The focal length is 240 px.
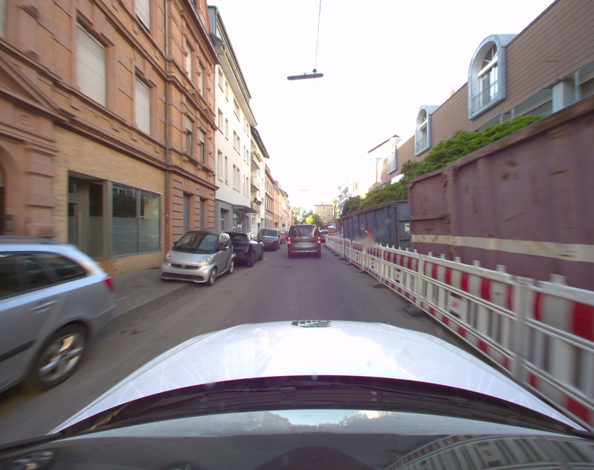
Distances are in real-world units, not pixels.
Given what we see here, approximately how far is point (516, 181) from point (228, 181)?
1828cm

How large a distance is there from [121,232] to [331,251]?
12.4 m

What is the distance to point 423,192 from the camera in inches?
186

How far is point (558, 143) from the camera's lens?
2.11 m

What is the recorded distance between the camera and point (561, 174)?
212cm

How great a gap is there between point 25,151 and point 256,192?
85.3 ft

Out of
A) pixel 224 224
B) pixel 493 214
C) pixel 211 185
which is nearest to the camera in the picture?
pixel 493 214

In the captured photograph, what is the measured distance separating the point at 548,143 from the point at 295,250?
10.9 metres

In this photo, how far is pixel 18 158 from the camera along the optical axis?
5.11 meters

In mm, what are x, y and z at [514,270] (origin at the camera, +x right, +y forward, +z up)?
(2604, 2757, -413)

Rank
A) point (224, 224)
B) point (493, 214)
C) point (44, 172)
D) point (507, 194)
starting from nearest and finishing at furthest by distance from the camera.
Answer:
point (507, 194), point (493, 214), point (44, 172), point (224, 224)

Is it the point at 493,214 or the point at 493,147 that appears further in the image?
the point at 493,214

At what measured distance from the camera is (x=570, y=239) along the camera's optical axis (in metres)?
2.10

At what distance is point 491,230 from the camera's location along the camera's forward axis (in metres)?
3.11

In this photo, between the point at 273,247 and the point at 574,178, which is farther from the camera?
the point at 273,247

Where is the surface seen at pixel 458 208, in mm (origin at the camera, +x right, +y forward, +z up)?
(2637, 3780, 423)

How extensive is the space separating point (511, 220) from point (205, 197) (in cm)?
1379

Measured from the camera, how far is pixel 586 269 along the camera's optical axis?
6.54 feet

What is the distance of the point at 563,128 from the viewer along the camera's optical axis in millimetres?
2052

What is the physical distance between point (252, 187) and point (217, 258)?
22035mm

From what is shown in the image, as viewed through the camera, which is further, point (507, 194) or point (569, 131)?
point (507, 194)

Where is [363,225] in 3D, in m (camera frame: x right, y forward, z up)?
(2.69, 9.54, 0.39)

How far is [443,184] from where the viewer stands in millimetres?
4074
